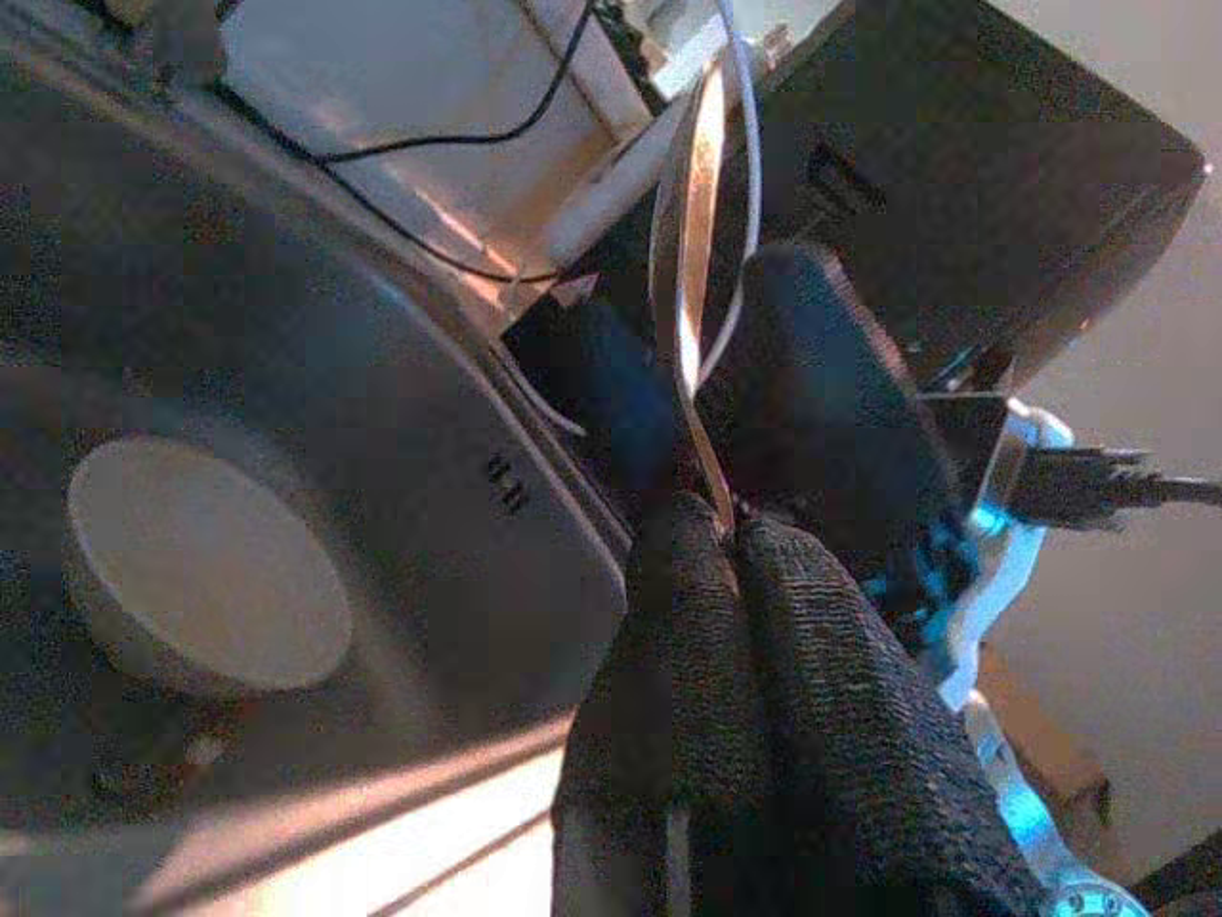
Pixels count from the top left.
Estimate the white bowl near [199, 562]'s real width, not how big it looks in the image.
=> 15.2 centimetres
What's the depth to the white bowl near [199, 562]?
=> 38.7 centimetres
